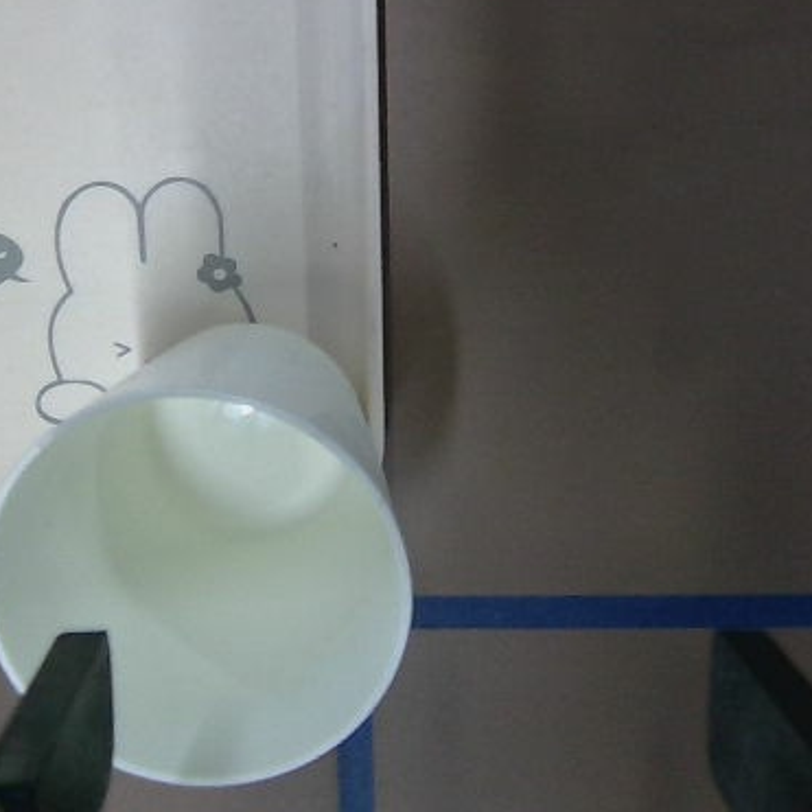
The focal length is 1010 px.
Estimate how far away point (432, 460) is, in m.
0.256
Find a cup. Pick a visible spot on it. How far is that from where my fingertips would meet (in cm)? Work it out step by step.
Where the fingertips would meet: at (421, 654), depth ≈ 16.0 cm
Cup: at (202, 517), depth ≈ 23.8 cm
Ahead = object depth - fingertip depth = 23.8 - 16.0 = 7.8 cm
Right of the fingertips ≈ -4.6 cm
Down from the fingertips ≈ -0.4 cm
Total distance = √(ahead² + right² + down²) = √(7.8² + (-4.6)² + (-0.4)²) = 9.1 cm
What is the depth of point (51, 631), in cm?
19.0
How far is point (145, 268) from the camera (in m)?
0.244
